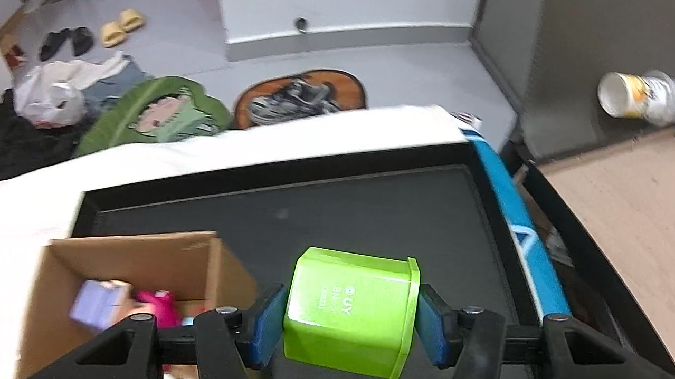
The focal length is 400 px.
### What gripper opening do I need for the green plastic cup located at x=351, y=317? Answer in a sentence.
That'd be about 4.4 centimetres.

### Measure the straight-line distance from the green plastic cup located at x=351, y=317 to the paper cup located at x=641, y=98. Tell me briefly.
Just about 53.3 centimetres.

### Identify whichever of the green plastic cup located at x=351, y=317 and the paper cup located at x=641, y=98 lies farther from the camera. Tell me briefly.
The paper cup, I'd say.

